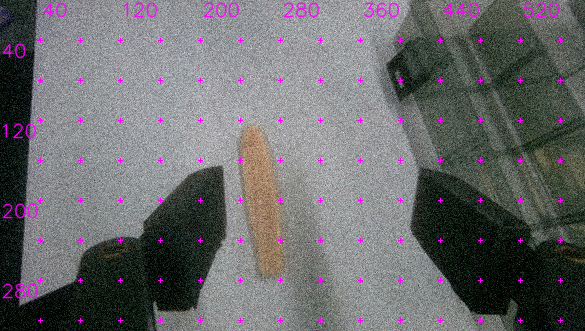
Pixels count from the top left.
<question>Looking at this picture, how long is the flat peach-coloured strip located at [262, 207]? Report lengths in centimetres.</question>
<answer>8.2</answer>
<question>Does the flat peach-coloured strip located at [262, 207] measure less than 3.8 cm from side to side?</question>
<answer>yes</answer>
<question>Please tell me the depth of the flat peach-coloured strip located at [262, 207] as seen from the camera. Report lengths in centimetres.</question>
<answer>15.7</answer>
